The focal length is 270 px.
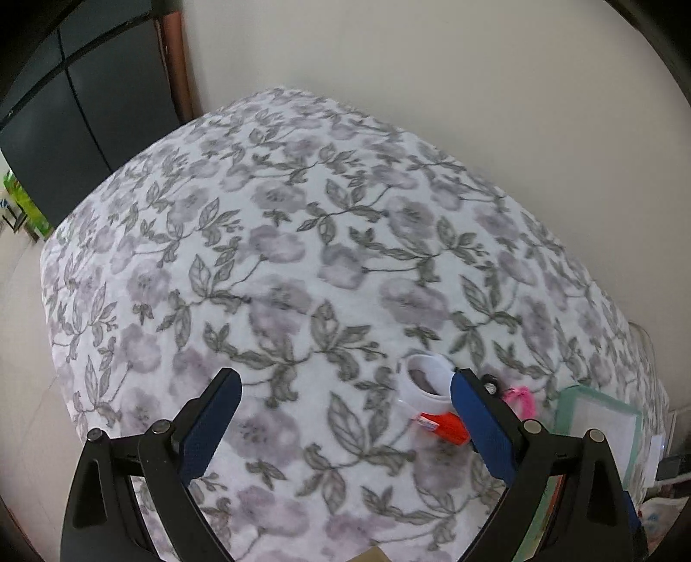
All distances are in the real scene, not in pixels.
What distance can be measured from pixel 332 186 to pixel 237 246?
14.5 centimetres

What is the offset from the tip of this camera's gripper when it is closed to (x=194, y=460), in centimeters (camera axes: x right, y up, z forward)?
(-4.8, -1.8, -6.7)

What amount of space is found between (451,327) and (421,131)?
0.376m

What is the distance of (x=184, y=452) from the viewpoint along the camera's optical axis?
5.9 cm

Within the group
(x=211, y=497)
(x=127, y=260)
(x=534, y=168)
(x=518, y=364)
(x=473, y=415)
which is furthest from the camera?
(x=534, y=168)

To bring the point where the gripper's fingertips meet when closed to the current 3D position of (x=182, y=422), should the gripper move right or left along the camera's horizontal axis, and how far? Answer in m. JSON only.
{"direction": "left", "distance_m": 0.053}

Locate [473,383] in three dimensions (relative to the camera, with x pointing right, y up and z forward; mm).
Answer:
(53, -35, 96)

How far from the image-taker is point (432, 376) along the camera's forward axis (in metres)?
0.226

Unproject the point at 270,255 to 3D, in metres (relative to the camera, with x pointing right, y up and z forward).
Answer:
(-0.080, 0.045, 0.274)

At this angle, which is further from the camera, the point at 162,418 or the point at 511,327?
the point at 511,327

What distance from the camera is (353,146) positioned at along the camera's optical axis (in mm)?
374

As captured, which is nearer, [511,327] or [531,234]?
[511,327]

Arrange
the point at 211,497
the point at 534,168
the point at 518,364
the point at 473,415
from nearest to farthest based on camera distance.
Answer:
the point at 473,415, the point at 211,497, the point at 518,364, the point at 534,168

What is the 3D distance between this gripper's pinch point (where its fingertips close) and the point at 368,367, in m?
0.106

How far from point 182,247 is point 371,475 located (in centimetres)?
31.4

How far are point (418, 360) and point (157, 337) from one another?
0.853ft

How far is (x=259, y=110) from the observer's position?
16.87 inches

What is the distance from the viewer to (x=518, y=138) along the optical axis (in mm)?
299

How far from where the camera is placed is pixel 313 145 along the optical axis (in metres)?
0.370

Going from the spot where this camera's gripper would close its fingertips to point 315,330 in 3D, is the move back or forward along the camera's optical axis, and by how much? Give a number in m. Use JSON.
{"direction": "forward", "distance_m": 0.111}

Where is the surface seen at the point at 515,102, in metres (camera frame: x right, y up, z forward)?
(0.263, 0.298, 0.259)

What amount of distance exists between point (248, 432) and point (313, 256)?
0.185m

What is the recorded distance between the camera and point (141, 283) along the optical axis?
247 millimetres

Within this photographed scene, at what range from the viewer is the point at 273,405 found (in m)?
0.210

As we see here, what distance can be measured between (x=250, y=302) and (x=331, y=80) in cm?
52.5

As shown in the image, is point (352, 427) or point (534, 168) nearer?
point (352, 427)

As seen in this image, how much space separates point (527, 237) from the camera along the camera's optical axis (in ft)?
1.048
